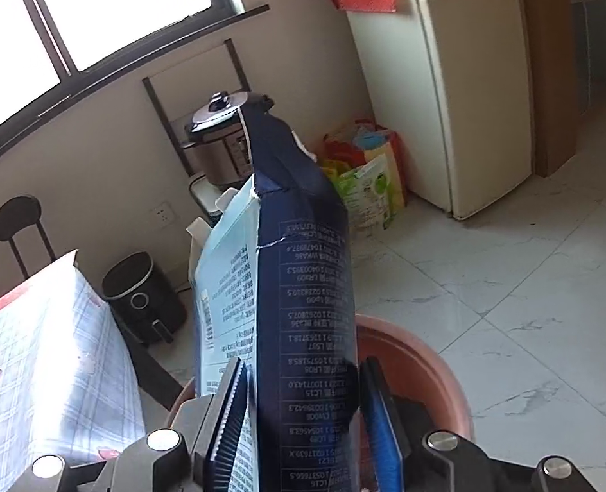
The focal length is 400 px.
The depth of the spot at <161, 288> is 138.9 centimeters.
From the viewpoint of this photo, the spot at <18, 72> is 111.1 centimeters away.
Depth comparison of the spot at <564, 254> and the spot at <14, 437>: the farther is the spot at <564, 254>.
